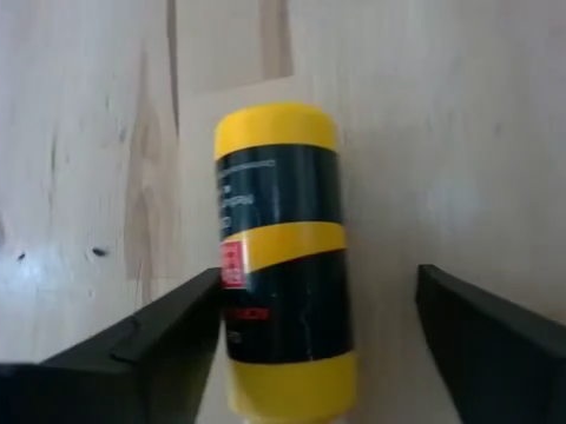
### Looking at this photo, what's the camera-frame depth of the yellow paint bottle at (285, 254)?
The depth is 8.3 centimeters.

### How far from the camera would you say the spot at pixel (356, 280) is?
10.4 centimeters or so.

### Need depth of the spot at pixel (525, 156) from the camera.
About 9.5 centimeters.

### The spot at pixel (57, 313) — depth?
The spot at pixel (57, 313) sits about 13.1 centimeters away.

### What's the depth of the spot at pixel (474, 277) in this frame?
9.6 centimeters.

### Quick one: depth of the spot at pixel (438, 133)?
Around 10.2 centimeters.

